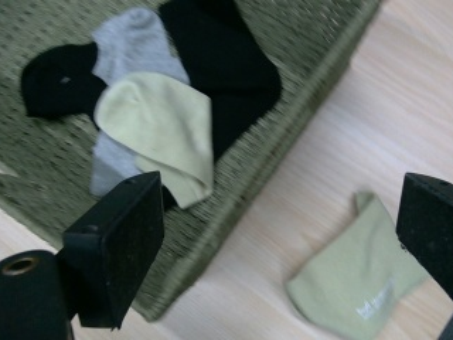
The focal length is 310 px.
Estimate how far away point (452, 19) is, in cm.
29.8
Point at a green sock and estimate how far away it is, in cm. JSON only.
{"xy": [357, 282], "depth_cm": 27.2}
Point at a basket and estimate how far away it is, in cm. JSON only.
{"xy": [286, 133], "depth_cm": 18.1}
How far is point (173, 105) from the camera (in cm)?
27.0
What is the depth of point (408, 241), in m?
0.093
